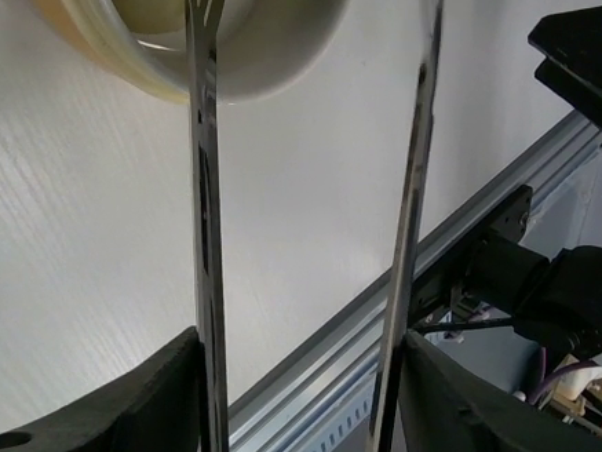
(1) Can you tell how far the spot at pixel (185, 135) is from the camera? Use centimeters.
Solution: 24.7
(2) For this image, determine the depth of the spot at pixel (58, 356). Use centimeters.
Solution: 24.3
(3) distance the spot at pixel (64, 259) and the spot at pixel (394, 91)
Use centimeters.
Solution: 22.1
